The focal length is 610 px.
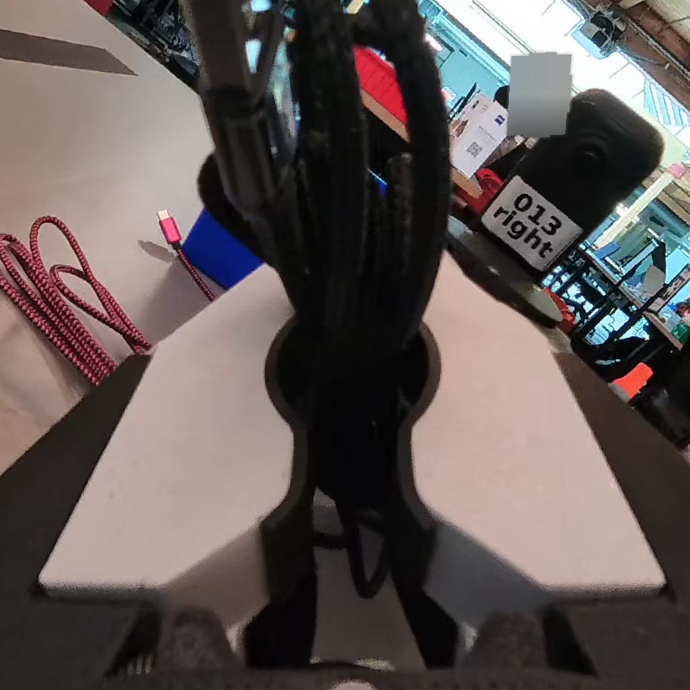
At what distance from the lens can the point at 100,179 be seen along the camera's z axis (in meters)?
0.44

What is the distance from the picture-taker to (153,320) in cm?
35.7

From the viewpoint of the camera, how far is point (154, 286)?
38.5 centimetres

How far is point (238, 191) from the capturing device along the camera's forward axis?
7.3cm

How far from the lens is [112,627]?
0.06 metres

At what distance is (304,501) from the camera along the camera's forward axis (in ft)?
0.26

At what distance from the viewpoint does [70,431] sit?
0.272 feet

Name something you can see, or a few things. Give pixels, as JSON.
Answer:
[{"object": "red braided cable", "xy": [54, 279]}]

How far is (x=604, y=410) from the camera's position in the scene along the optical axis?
3.32 inches

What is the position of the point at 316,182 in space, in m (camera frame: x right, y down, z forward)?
(-0.004, -0.022, 0.080)
